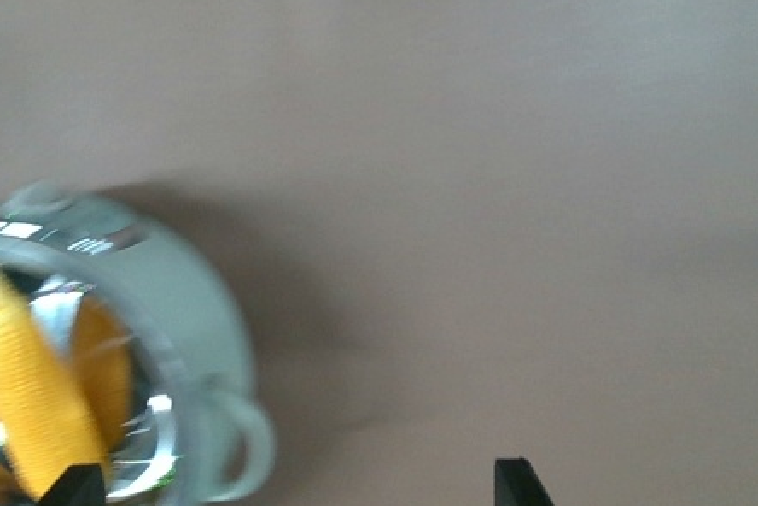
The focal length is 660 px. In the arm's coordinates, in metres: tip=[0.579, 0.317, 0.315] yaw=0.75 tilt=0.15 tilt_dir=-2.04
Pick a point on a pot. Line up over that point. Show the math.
Pot: at (200, 330)
Going straight down, the gripper lands at: (389, 239)
Error right in the picture ≈ -0.110 m
Error up in the picture ≈ -0.042 m
Picture right, in the arm's axes = (cos(yaw), sin(yaw)) = (cos(0.75), sin(0.75)) = (0.732, 0.682)
Picture up, in the arm's axes = (-sin(yaw), cos(yaw)) = (-0.682, 0.732)
Move = error right × picture right + error up × picture up = -0.110 × (0.732, 0.682) + (-0.042) × (-0.682, 0.732) = (-0.052, -0.106) m
New position = tip + move = (0.579, 0.317) + (-0.052, -0.106) = (0.527, 0.211) m
Distance to move = √((-0.052)² + (-0.106)²) = 0.118 m
Lined up before the move (within 0.02 m)? 0.118 ≥ 0.02, so no
